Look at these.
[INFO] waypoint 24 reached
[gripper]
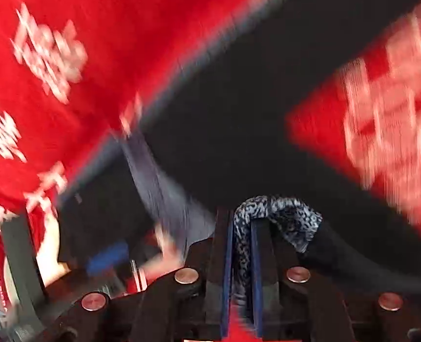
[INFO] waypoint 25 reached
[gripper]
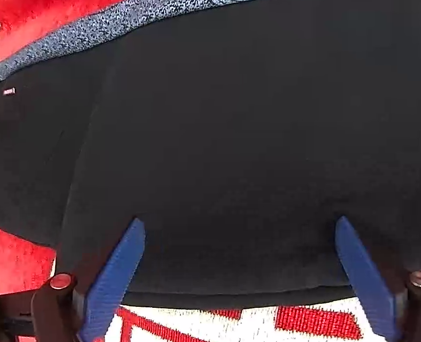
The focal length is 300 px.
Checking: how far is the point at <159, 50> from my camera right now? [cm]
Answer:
16 centimeters
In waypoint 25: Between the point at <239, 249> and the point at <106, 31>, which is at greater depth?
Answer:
the point at <106, 31>
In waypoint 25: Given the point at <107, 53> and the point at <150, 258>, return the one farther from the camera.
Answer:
the point at <107, 53>
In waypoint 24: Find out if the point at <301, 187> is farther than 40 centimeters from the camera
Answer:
nope
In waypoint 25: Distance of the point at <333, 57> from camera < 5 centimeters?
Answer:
nope
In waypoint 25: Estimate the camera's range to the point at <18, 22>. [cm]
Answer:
32 centimeters
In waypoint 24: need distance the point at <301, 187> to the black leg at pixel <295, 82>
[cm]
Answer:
10 centimeters
